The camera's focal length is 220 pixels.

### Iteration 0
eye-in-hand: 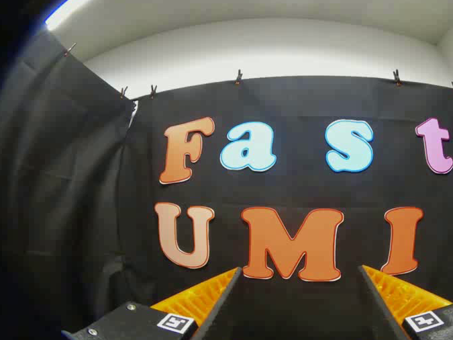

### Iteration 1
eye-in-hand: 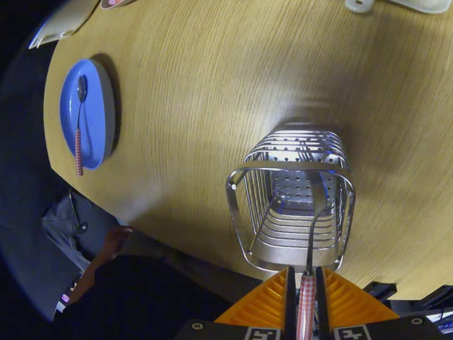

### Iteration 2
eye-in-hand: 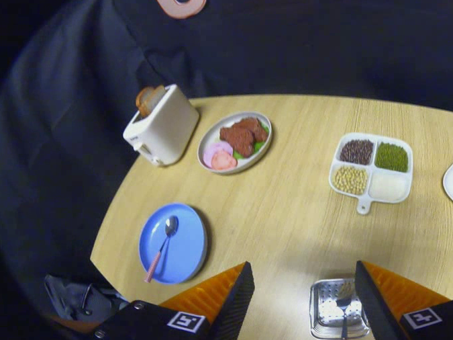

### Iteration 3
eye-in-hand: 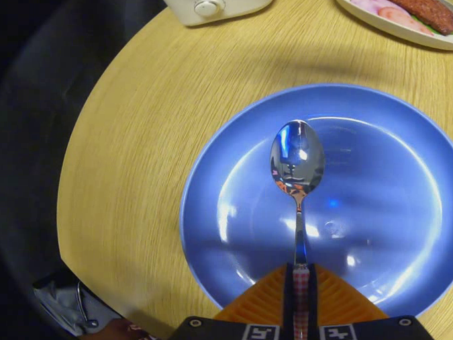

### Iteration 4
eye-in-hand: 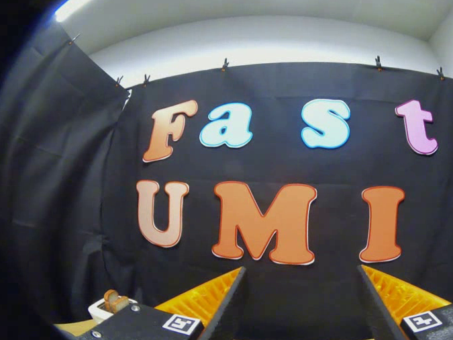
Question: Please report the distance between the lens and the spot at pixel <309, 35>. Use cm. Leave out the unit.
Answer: 120.7

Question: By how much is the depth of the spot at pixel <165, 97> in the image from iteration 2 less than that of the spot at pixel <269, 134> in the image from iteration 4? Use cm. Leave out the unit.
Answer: 16.6

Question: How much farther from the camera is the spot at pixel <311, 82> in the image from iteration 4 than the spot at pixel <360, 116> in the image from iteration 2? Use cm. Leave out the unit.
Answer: 31.8

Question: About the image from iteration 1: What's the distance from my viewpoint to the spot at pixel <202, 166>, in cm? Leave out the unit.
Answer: 27.2

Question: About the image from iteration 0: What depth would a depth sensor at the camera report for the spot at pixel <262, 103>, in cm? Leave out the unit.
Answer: 83.0

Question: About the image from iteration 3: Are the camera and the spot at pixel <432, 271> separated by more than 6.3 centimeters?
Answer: yep

